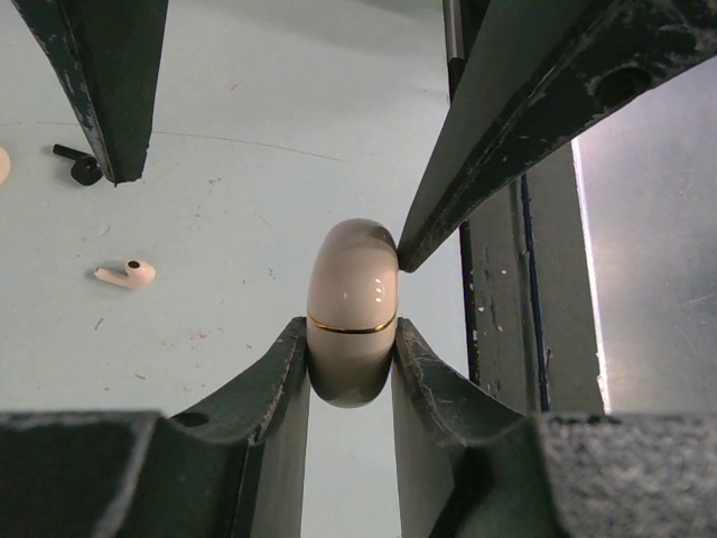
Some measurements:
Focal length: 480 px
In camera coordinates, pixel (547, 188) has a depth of 41.3 cm.
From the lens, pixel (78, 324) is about 26.4 cm away.
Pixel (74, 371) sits 25.9 cm from the camera.
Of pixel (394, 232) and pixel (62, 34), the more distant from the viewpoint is pixel (394, 232).
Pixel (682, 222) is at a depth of 47.6 cm.
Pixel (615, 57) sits 7.4 cm from the camera.
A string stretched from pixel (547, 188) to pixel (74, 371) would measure 37.2 cm.
